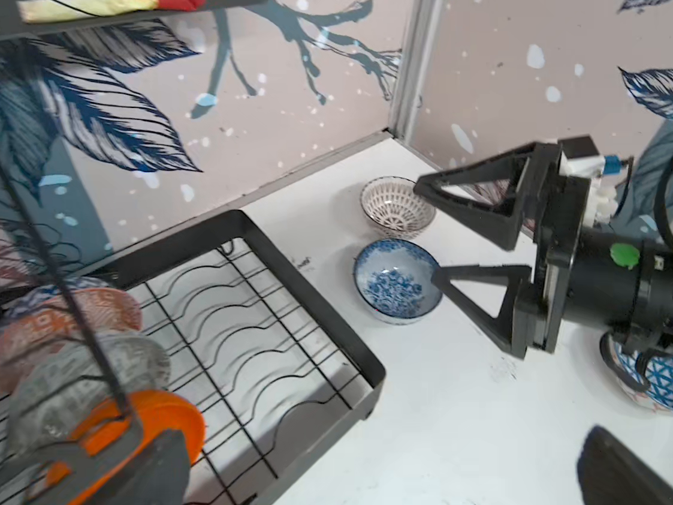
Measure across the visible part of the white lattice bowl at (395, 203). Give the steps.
Actual size ≈ 10.6 cm
Edge pixels: (373, 179), (417, 234)
Apparent size = sqrt((417 - 373)^2 + (234 - 179)^2) = 70 px
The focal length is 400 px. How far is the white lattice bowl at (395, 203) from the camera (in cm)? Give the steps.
Distance = focal length * actual size / apparent size = 400 * 10.6 / 70 = 60.6 cm
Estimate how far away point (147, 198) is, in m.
0.559
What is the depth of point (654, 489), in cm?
7.2
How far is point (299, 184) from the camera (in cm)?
68.9
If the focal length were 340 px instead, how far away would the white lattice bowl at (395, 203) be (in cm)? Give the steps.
Distance = focal length * actual size / apparent size = 340 * 10.6 / 70 = 51.5 cm
